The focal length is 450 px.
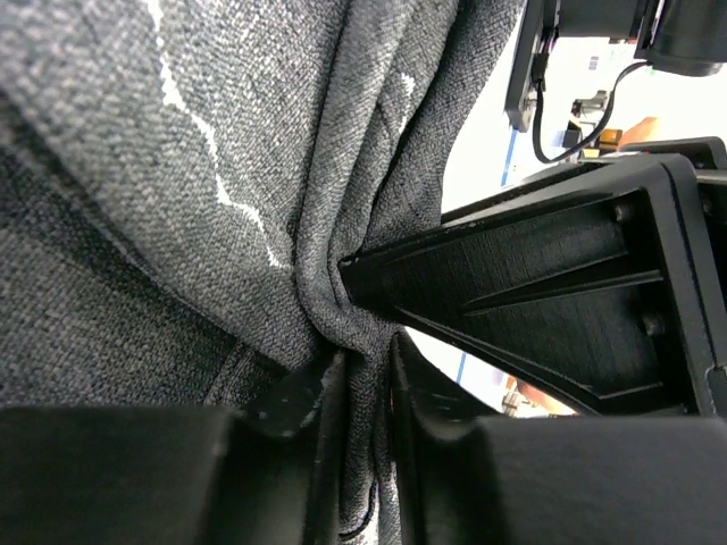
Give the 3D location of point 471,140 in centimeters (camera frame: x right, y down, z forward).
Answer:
(5.8, -7.7, 25.2)

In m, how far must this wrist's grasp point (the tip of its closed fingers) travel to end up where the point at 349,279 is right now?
0.031

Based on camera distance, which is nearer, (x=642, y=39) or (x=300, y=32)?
(x=300, y=32)

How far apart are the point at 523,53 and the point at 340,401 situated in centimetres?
29.4

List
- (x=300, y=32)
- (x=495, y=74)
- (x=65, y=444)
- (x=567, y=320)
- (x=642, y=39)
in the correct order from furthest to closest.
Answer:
(x=642, y=39), (x=495, y=74), (x=567, y=320), (x=300, y=32), (x=65, y=444)

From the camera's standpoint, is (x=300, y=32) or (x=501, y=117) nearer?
(x=300, y=32)

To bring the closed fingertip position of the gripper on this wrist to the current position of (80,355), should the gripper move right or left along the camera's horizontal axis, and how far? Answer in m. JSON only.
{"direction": "left", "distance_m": 0.044}

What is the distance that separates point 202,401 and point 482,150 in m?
0.237

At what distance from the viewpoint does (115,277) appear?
0.072 m

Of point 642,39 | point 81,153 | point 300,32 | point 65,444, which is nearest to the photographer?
point 65,444

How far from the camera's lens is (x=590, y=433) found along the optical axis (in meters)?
0.034

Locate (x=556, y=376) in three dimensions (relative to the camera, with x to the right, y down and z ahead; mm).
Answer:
(50, 27, 119)

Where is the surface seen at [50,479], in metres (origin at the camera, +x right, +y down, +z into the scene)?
(-0.023, 0.015, 0.032)

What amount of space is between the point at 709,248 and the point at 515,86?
254 millimetres

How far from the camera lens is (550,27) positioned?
325mm

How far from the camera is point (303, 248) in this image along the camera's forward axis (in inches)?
4.28

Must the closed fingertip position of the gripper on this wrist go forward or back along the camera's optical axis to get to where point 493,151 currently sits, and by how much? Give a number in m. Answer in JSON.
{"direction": "forward", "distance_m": 0.161}

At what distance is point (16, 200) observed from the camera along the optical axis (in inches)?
2.24

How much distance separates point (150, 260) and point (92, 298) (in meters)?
0.010

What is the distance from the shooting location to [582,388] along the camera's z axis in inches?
4.67

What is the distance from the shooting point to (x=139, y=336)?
7.8cm

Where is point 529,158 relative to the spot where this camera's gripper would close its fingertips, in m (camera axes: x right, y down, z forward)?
(0.154, -0.130, 0.272)

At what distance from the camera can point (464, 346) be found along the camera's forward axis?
122mm

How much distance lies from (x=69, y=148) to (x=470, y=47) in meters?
0.096

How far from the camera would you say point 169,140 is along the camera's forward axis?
0.216ft
